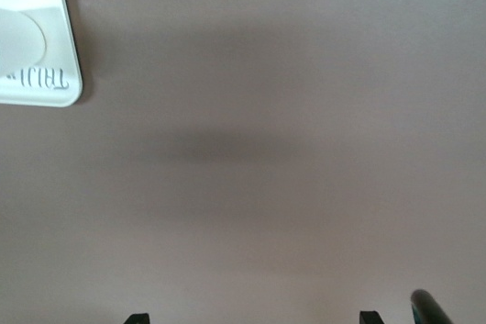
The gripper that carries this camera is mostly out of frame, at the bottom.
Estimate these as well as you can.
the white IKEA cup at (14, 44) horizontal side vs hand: left
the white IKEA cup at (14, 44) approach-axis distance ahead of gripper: 8.7 in
